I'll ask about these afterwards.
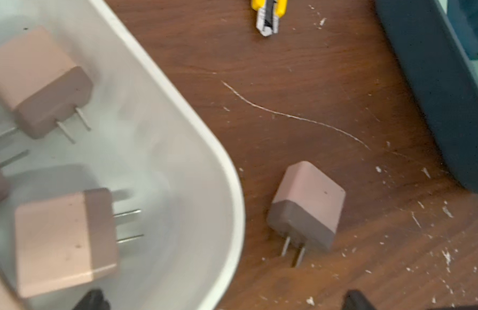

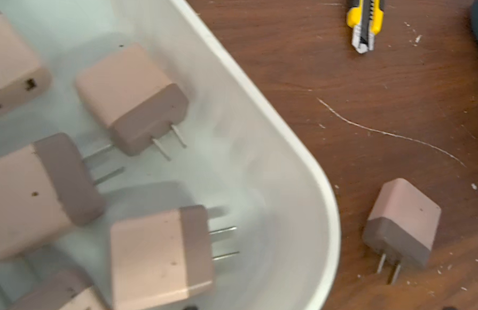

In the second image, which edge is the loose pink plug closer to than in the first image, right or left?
Right
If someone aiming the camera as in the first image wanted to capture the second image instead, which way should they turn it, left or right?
Left
